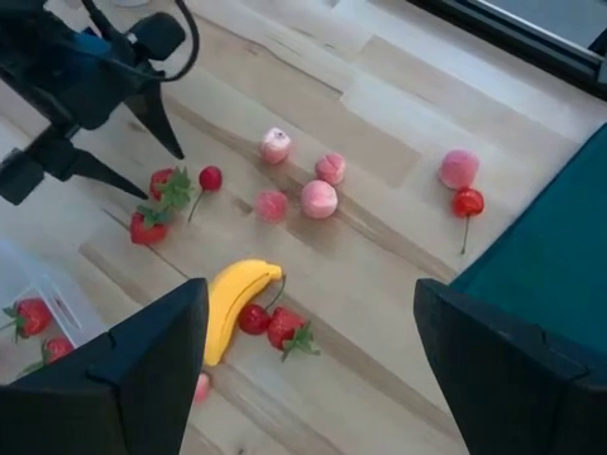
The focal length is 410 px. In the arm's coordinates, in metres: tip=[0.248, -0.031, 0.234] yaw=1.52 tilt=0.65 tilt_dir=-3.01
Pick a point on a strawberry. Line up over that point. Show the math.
Strawberry: pixel (290, 334)
Spot straight below the gripper: (338, 330)
Error right in the picture ≈ -0.037 m
Error up in the picture ≈ -0.004 m
Picture right, in the arm's axes = (cos(yaw), sin(yaw)) = (cos(1.52), sin(1.52)) = (0.051, 0.999)
Picture up, in the arm's axes = (-sin(yaw), cos(yaw)) = (-0.999, 0.051)
Move = error right * picture right + error up * picture up = -0.037 * (0.051, 0.999) + (-0.004) * (-0.999, 0.051) = (0.002, -0.037) m
Target = tip + move = (0.248, -0.031) + (0.002, -0.037) = (0.250, -0.068) m
Length of the move = sqrt(0.002^2 + (-0.037)^2) = 0.037 m
Lined up before the move (within 0.02 m)? 0.037 >= 0.02, so no
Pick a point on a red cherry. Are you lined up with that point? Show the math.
Red cherry: pixel (253, 317)
Spot straight below the gripper: (338, 330)
Error right in the picture ≈ -0.068 m
Error up in the picture ≈ 0.010 m
Picture right, in the arm's axes = (cos(yaw), sin(yaw)) = (cos(1.52), sin(1.52)) = (0.051, 0.999)
Picture up, in the arm's axes = (-sin(yaw), cos(yaw)) = (-0.999, 0.051)
Move = error right * picture right + error up * picture up = -0.068 * (0.051, 0.999) + 0.010 * (-0.999, 0.051) = (-0.013, -0.067) m
Target = tip + move = (0.248, -0.031) + (-0.013, -0.067) = (0.235, -0.098) m
Length of the move = sqrt((-0.013)^2 + (-0.067)^2) = 0.068 m
Lined up (within 0.02 m)? 0.068 >= 0.02, so no
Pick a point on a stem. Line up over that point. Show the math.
Stem: pixel (283, 276)
Spot straight below the gripper: (338, 330)
Error right in the picture ≈ -0.045 m
Error up in the picture ≈ 0.046 m
Picture right, in the arm's axes = (cos(yaw), sin(yaw)) = (cos(1.52), sin(1.52)) = (0.051, 0.999)
Picture up, in the arm's axes = (-sin(yaw), cos(yaw)) = (-0.999, 0.051)
Move = error right * picture right + error up * picture up = -0.045 * (0.051, 0.999) + 0.046 * (-0.999, 0.051) = (-0.048, -0.043) m
Target = tip + move = (0.248, -0.031) + (-0.048, -0.043) = (0.200, -0.074) m
Length of the move = sqrt((-0.048)^2 + (-0.043)^2) = 0.064 m
Lined up before the move (within 0.02 m)? 0.064 >= 0.02, so no
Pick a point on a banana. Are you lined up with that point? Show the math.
Banana: pixel (242, 279)
Spot straight below the gripper: (338, 330)
Error right in the picture ≈ -0.075 m
Error up in the picture ≈ 0.038 m
Picture right, in the arm's axes = (cos(yaw), sin(yaw)) = (cos(1.52), sin(1.52)) = (0.051, 0.999)
Picture up, in the arm's axes = (-sin(yaw), cos(yaw)) = (-0.999, 0.051)
Move = error right * picture right + error up * picture up = -0.075 * (0.051, 0.999) + 0.038 * (-0.999, 0.051) = (-0.042, -0.073) m
Target = tip + move = (0.248, -0.031) + (-0.042, -0.073) = (0.206, -0.104) m
Length of the move = sqrt((-0.042)^2 + (-0.073)^2) = 0.084 m
Lined up (within 0.02 m)? 0.084 >= 0.02, so no
